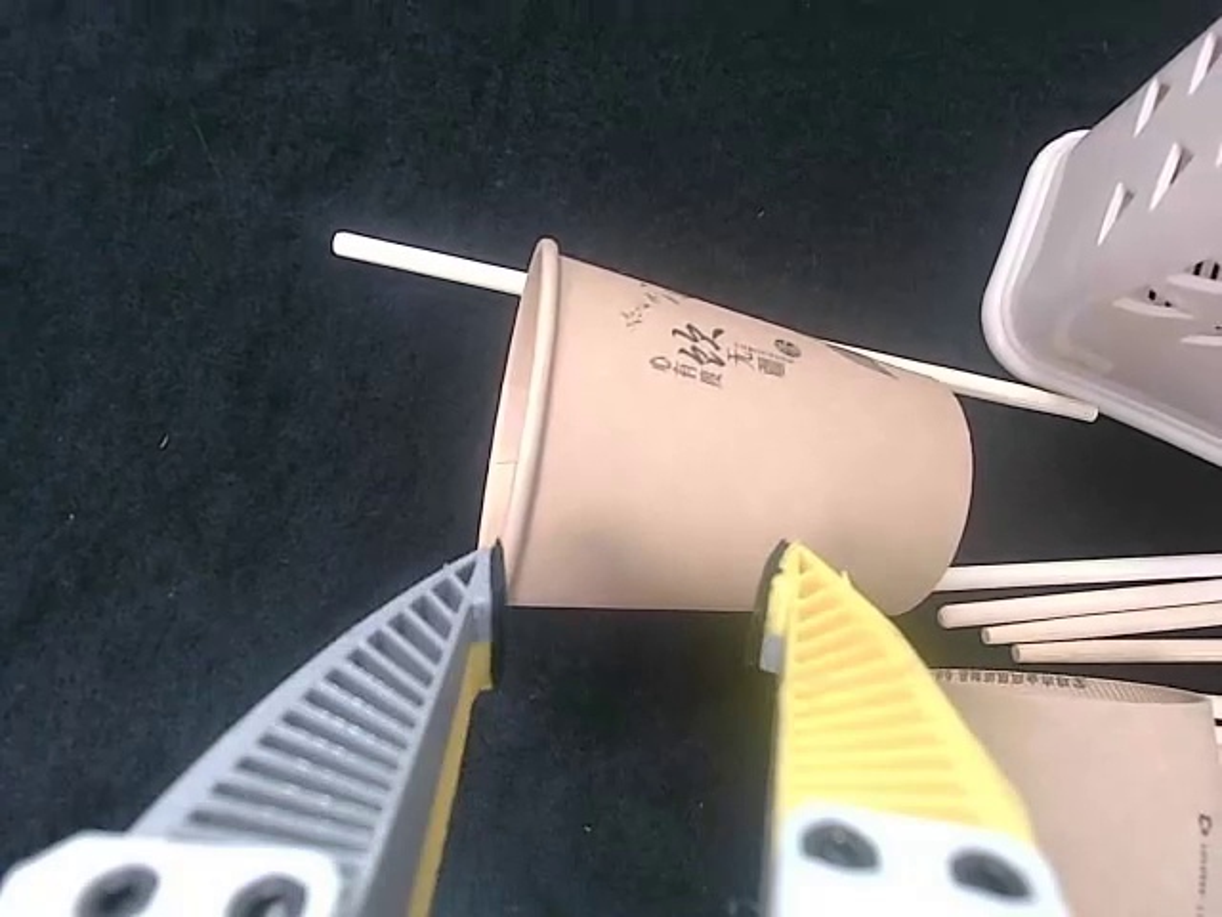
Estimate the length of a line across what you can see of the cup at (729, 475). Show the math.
Actual size ~ 5.7 cm
Edges: (710, 610), (753, 317)
Apparent size = sqrt((753 - 710)**2 + (610 - 317)**2) = 296 px
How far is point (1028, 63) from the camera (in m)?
0.240
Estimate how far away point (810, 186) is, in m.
0.232
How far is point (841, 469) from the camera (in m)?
0.159
